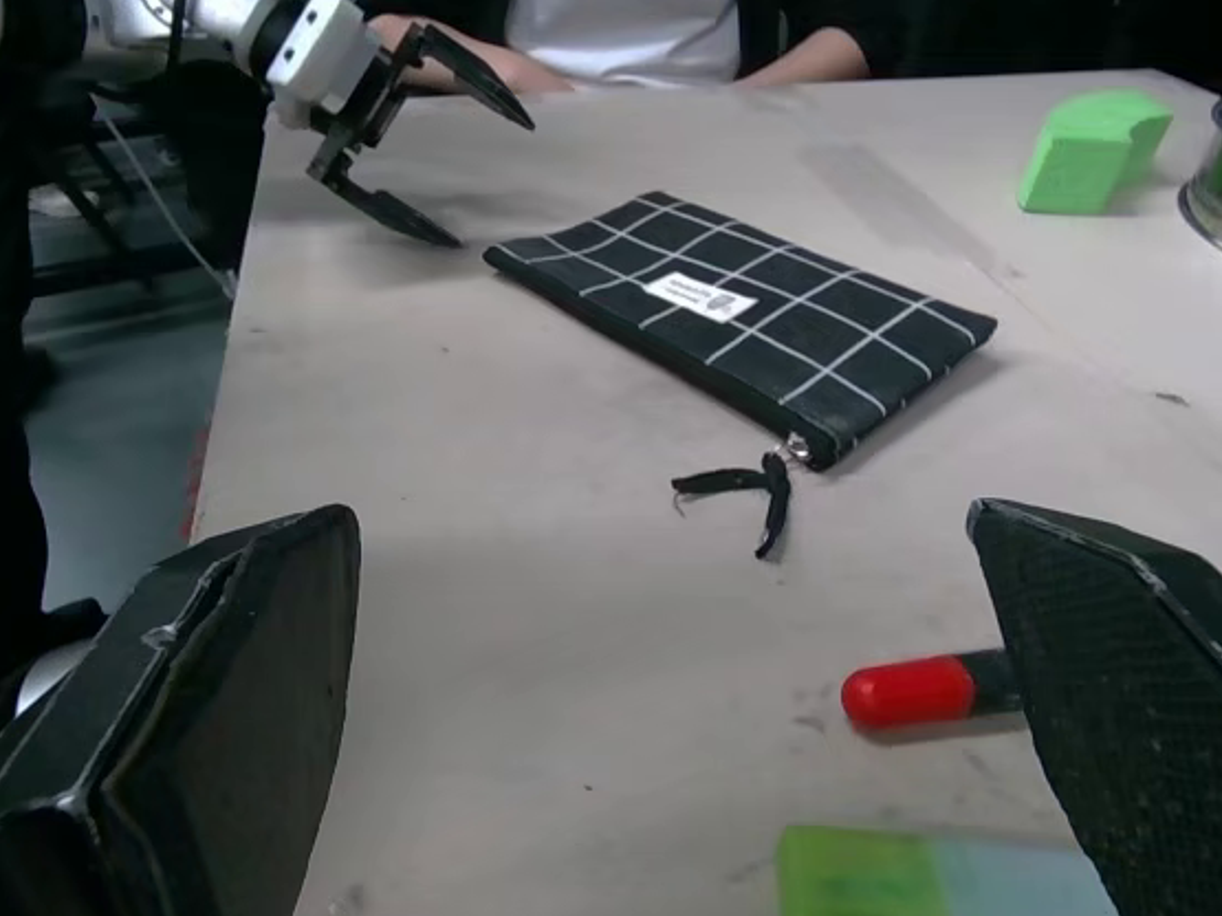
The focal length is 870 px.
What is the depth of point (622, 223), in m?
0.47
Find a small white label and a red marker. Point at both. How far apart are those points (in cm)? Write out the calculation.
Small white label: pixel (710, 300), depth ≈ 39.6 cm
Red marker: pixel (950, 685), depth ≈ 23.7 cm
Gap in the image plane ≈ 13.7 cm
Depth gap = 39.6 - 23.7 = 15.9 cm
Total distance = sqrt(gap in the image plane^2 + depth gap^2) = sqrt(13.7^2 + 15.9^2) = 21.0 cm
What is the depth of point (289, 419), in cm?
35.2
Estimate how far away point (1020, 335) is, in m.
0.40
